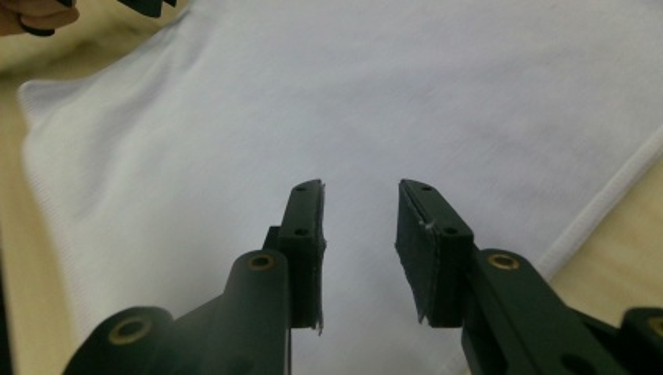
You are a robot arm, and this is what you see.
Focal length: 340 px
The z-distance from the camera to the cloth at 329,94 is 8.7 inches.
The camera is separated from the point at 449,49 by 8.5 inches.
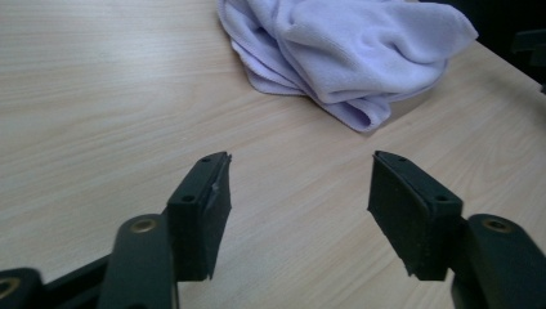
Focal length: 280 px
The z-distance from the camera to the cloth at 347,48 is 8.0 inches.
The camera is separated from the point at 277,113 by 8.7 inches.
